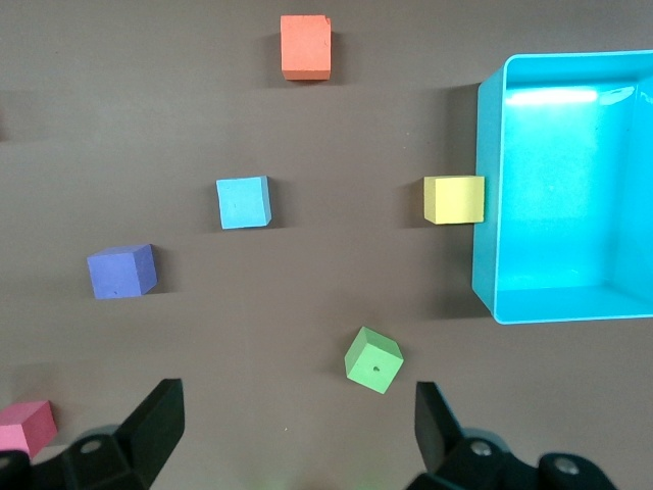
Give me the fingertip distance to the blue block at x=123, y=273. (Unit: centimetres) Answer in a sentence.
The distance from the fingertips to the blue block at x=123, y=273 is 44.3 cm.
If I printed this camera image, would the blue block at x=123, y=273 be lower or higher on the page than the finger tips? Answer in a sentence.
The blue block at x=123, y=273 is higher in the camera image.
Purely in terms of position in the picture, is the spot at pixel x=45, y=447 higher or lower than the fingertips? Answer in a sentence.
In the picture, the spot at pixel x=45, y=447 appears lower than the fingertips.
